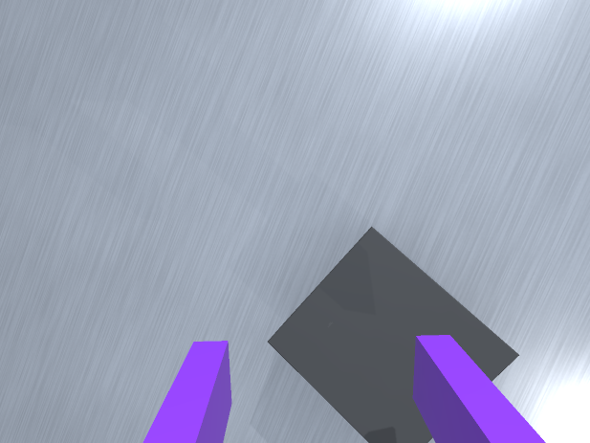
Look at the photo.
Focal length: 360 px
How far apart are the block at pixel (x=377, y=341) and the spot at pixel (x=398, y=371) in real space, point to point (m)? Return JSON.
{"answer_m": 0.011}
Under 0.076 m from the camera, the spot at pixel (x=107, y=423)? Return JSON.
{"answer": false}
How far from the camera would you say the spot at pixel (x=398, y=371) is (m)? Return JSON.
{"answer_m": 0.107}
